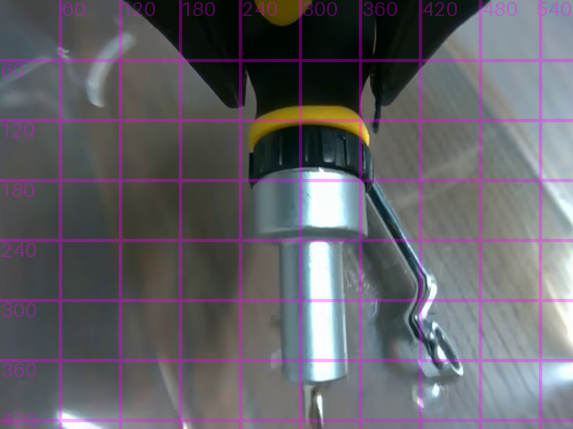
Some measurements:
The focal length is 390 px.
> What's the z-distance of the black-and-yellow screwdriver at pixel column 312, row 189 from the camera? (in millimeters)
69 millimetres
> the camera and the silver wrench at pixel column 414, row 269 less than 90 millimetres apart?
no
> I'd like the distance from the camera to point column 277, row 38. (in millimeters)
76 millimetres
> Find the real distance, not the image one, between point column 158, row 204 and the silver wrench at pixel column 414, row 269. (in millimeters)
107 millimetres
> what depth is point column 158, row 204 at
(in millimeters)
166 millimetres
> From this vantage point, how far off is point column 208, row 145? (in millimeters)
170 millimetres
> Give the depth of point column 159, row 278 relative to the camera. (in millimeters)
156 millimetres
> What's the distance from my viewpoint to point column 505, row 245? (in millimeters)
138 millimetres
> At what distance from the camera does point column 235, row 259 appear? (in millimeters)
154 millimetres
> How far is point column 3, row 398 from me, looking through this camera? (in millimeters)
156 millimetres
